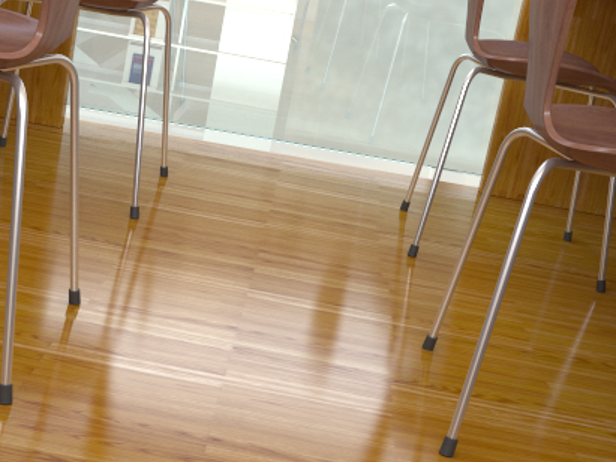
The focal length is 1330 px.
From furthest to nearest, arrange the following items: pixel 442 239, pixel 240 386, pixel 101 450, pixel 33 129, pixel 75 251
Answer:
pixel 33 129 → pixel 442 239 → pixel 75 251 → pixel 240 386 → pixel 101 450

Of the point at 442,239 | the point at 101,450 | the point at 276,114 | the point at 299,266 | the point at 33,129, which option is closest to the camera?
the point at 101,450

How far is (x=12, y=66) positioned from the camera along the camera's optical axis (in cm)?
154

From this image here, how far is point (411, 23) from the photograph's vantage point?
328 centimetres

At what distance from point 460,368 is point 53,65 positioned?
1539 millimetres

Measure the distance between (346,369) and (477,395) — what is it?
18 centimetres

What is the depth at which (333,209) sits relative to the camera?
9.36ft

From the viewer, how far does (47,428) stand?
4.84 ft

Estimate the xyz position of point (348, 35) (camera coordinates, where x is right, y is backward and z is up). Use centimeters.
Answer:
(10, -328, 47)

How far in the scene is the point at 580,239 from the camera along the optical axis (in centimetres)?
302

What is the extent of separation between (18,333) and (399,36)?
1.76 metres

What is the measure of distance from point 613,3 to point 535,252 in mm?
744

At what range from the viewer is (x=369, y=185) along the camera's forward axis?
10.4 feet

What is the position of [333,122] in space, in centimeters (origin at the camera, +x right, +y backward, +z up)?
(6, -333, 27)

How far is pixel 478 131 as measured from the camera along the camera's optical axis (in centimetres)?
335

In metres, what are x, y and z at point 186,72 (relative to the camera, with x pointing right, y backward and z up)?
(-0.30, -3.28, 0.39)

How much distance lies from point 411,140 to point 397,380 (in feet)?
5.08

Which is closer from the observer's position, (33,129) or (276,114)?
(33,129)

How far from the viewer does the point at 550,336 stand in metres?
2.22

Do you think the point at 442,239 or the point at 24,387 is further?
the point at 442,239

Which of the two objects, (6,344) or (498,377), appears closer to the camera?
(6,344)

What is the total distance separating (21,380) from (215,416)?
0.79ft

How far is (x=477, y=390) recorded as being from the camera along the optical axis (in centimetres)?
189
